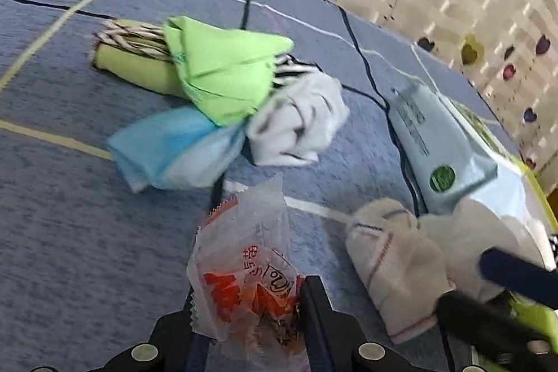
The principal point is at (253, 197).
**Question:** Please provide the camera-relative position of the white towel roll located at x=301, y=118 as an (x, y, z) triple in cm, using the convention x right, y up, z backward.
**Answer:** (2.9, 4.7, -20.2)

